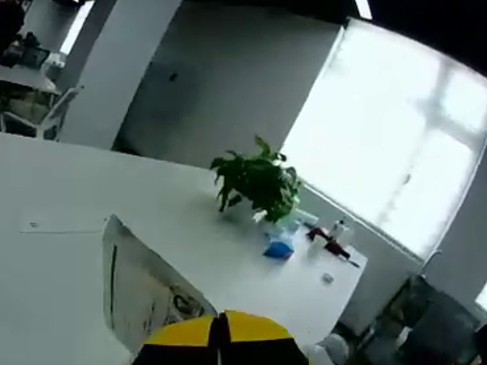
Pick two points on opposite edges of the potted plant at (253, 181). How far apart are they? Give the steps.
True size ≈ 34.3 cm
Edges: (238, 153), (275, 222)
Apparent size = √((275 − 238)² + (222 − 153)²) = 78 px
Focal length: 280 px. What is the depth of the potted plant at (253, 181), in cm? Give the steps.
Distance = focal length × true size ÷ apparent size = 280 × 34.3 ÷ 78 = 123.1 cm
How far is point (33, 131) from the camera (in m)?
1.63
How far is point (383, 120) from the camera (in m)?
2.15
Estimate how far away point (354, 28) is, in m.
2.29
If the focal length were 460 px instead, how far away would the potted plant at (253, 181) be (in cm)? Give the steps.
Distance = focal length × true size ÷ apparent size = 460 × 34.3 ÷ 78 = 202.3 cm
